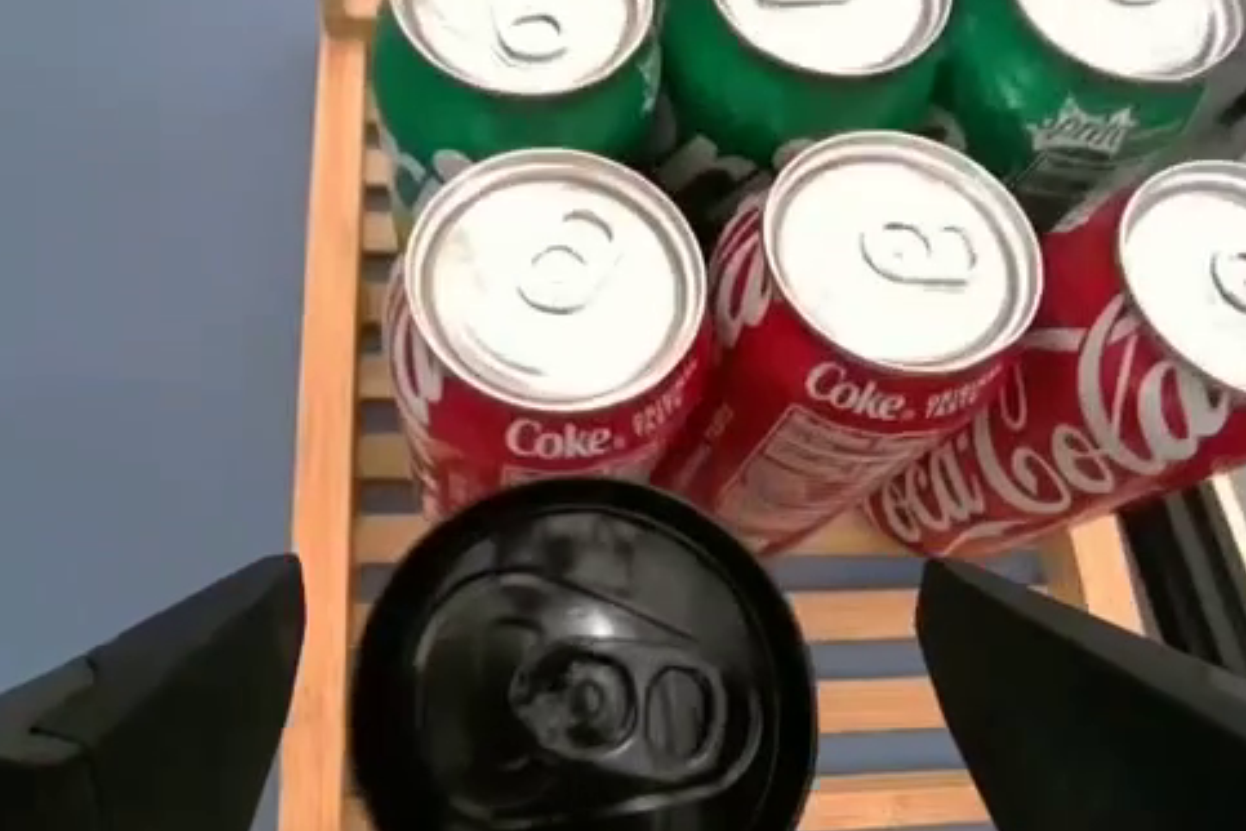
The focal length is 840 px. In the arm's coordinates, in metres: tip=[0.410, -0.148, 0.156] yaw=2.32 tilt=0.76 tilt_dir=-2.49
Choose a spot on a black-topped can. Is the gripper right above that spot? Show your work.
Black-topped can: at (584, 695)
Where the gripper would land: (620, 596)
Offset right in the picture: about -0.005 m
Offset up in the picture: about -0.013 m
Picture right, in the arm's axes = (cos(yaw), sin(yaw)) = (cos(2.32), sin(2.32)) = (-0.681, 0.732)
Picture up, in the arm's axes = (-sin(yaw), cos(yaw)) = (-0.732, -0.681)
Move = offset right * picture right + offset up * picture up = -0.005 * (-0.681, 0.732) + (-0.013) * (-0.732, -0.681) = (0.013, 0.005) m
Goal = tip + move = (0.410, -0.148) + (0.013, 0.005) = (0.423, -0.143) m
Length of the move = sqrt(0.013^2 + 0.005^2) = 0.014 m
Lined up (within 0.02 m)? 0.014 < 0.02, so yes
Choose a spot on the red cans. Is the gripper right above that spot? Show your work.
Red cans: at (723, 321)
Where the gripper would land: (620, 596)
Offset right in the picture: about 0.029 m
Offset up in the picture: about 0.065 m
Picture right, in the arm's axes = (cos(yaw), sin(yaw)) = (cos(2.32), sin(2.32)) = (-0.681, 0.732)
Picture up, in the arm's axes = (-sin(yaw), cos(yaw)) = (-0.732, -0.681)
Move = offset right * picture right + offset up * picture up = 0.029 * (-0.681, 0.732) + 0.065 * (-0.732, -0.681) = (-0.067, -0.023) m
Goal = tip + move = (0.410, -0.148) + (-0.067, -0.023) = (0.343, -0.171) m
Length of the move = sqrt((-0.067)^2 + (-0.023)^2) = 0.071 m
Lined up (within 0.02 m)? 0.071 >= 0.02, so no
